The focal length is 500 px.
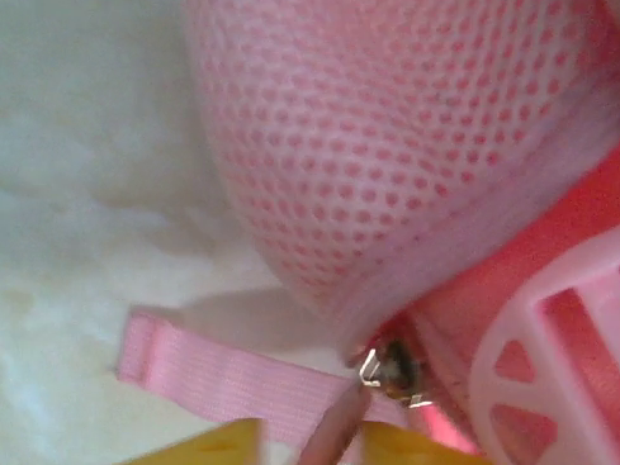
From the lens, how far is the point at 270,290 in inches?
7.60

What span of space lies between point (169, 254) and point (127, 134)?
0.155 feet

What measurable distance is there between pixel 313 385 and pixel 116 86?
0.444 feet

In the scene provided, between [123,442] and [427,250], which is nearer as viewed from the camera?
[427,250]

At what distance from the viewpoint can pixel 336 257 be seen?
0.085 metres

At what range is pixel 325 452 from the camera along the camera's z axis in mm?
84

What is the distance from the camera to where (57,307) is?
17.9 centimetres

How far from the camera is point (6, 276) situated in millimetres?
176

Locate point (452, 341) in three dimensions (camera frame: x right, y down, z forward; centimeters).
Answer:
(2.2, 1.7, 7.6)

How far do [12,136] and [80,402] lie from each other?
0.100 metres

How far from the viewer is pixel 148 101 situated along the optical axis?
19.0cm

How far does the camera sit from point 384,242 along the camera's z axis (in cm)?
8.3

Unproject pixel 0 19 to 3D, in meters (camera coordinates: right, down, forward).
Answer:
(-0.112, -0.077, 0.183)

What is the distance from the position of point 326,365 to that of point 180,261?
0.228 feet

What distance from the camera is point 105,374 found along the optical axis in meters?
0.180

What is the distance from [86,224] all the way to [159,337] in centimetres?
4.9

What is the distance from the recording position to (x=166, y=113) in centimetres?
19.1

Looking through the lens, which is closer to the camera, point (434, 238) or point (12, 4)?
point (434, 238)

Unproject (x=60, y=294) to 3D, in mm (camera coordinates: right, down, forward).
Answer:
(-91, 23, 179)

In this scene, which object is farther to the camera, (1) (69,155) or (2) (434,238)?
(1) (69,155)
